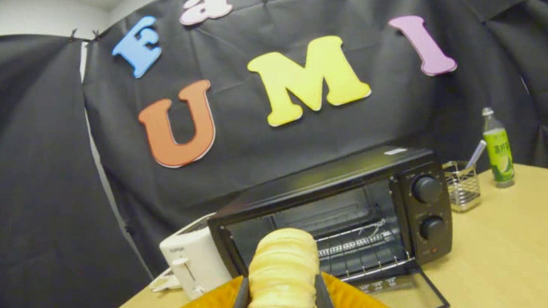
Operator: How far does the bread roll located at (282, 278) sit from point (411, 223)? Report lengths in inches. Round it. Leave out the unit.
Robot: 8
Operator: Which is further off, point (411, 223) or the bread roll located at (282, 278)?
Robot: point (411, 223)
Operator: Estimate the camera's range to point (156, 198). Report lengths in inches. Round it. Leave out the unit.
Robot: 31
Operator: Depth reading at point (162, 276)? Report lengths in inches. Round it. Leave out the unit.
Robot: 19
Operator: Which is further off, point (432, 214) or point (328, 115)?
Robot: point (328, 115)
Operator: Depth of point (250, 151) from the viewer? Report lengths in inches. Round it. Leave out the unit.
Robot: 30
